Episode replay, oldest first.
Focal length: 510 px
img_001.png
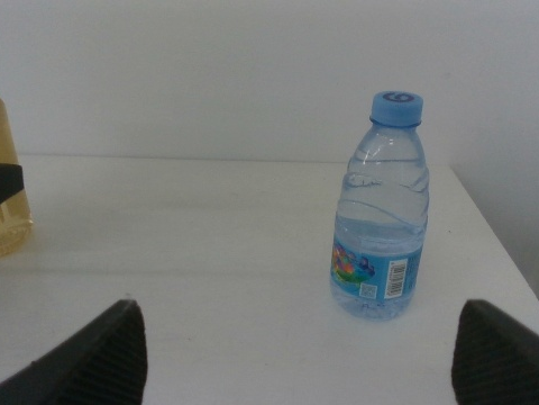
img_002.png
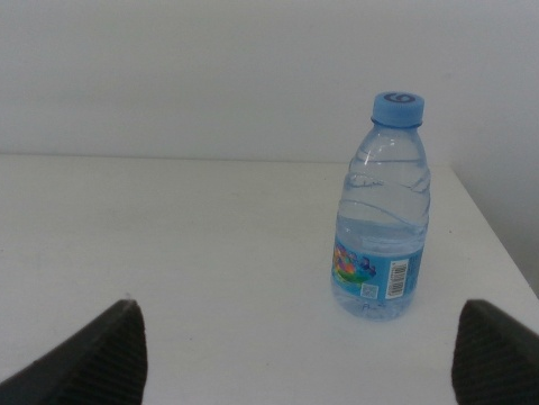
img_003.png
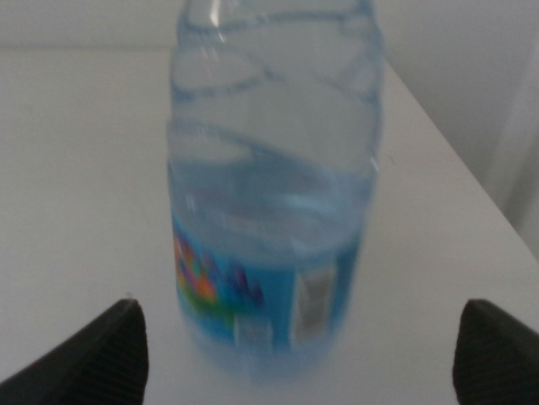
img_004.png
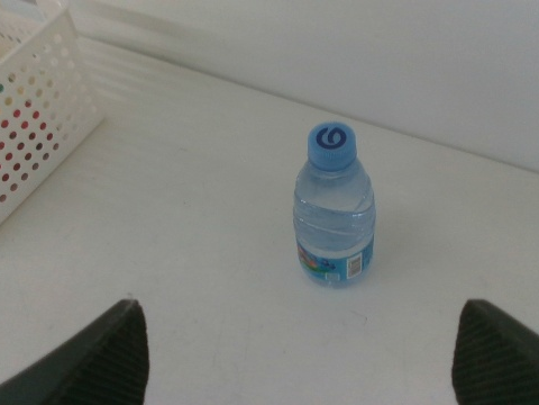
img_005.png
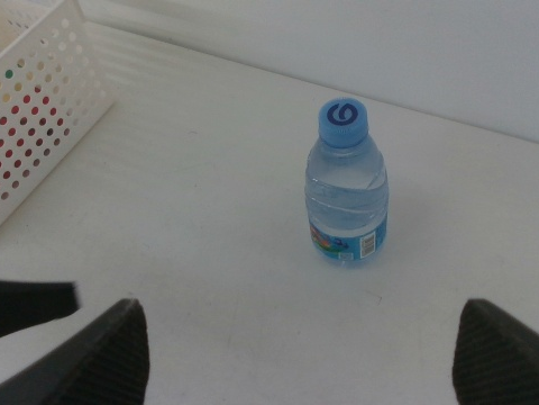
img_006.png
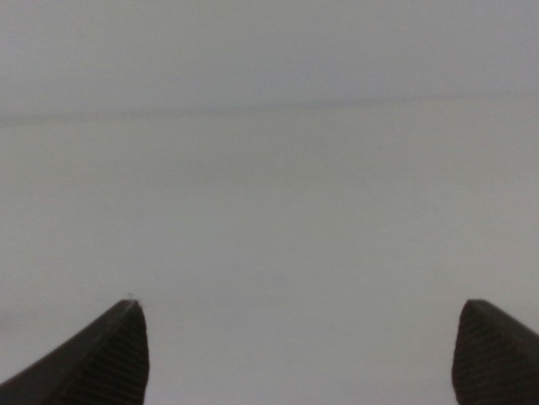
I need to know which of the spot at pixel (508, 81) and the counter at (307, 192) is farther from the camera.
spot at pixel (508, 81)
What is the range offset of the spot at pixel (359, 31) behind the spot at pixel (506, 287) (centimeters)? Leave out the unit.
24.0
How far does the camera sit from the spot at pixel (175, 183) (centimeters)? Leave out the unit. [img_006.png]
50.5
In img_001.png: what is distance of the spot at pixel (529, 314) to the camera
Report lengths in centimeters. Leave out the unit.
39.0
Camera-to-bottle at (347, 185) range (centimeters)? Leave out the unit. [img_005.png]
34.8
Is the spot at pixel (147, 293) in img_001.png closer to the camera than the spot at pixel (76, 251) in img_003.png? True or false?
false
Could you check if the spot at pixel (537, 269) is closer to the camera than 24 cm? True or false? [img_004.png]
false
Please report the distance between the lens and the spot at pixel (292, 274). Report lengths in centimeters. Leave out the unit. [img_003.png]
15.1
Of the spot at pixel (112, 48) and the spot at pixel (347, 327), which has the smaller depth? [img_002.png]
spot at pixel (347, 327)
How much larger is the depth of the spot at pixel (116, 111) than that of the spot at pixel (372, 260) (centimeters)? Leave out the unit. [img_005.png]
15.4
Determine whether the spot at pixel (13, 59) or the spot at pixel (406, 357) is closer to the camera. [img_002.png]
spot at pixel (406, 357)
